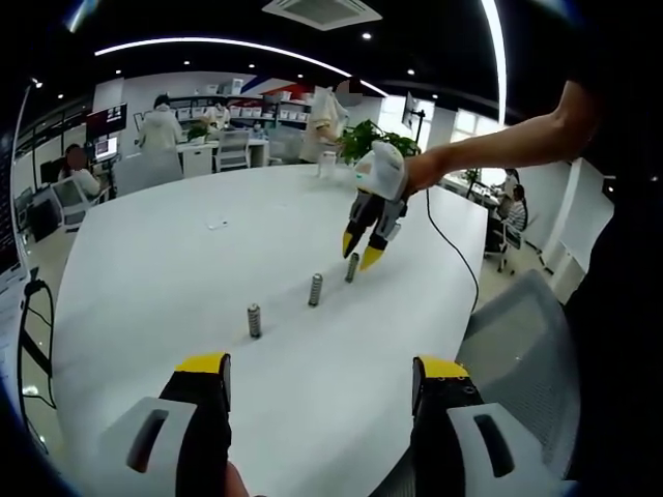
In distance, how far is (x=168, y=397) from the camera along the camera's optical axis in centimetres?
5.6

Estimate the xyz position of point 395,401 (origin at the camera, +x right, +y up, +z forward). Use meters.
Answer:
(0.085, -0.175, 0.219)

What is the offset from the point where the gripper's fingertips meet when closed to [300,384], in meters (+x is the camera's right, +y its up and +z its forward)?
(-0.033, -0.090, 0.112)

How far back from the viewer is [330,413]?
7.91 inches

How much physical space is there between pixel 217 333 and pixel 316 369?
0.143 m

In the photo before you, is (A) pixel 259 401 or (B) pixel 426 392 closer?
(B) pixel 426 392

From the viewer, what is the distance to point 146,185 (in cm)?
82.4

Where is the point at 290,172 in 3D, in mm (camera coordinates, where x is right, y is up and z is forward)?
(-198, 480, 1138)

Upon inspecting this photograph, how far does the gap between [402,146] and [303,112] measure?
5.663m

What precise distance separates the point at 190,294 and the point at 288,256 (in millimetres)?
212

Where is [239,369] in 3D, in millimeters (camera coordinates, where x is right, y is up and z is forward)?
(-105, -135, 229)

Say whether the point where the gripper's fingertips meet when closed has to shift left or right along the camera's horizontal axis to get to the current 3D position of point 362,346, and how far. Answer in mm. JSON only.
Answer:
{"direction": "right", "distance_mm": 47}

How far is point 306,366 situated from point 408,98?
7.591 feet

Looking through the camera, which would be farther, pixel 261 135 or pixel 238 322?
pixel 261 135

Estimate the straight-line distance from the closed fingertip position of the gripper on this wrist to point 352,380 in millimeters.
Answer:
159

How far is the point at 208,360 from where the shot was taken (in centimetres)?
9.1

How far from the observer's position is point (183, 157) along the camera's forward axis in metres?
2.160

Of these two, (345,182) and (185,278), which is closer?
(185,278)

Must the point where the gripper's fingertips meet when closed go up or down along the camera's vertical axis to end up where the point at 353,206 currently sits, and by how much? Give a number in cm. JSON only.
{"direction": "up", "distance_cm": 14.8}

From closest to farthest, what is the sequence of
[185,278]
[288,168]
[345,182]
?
[185,278] < [345,182] < [288,168]

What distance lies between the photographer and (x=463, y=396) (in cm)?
6.3

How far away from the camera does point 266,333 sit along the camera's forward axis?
28.2 cm

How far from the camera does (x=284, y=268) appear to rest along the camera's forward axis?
41.2cm

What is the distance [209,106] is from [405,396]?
605.5cm

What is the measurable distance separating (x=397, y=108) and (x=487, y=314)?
640.9 centimetres

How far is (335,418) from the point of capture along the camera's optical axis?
196 mm

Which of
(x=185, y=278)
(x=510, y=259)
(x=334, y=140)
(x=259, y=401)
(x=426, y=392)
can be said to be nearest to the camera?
(x=426, y=392)
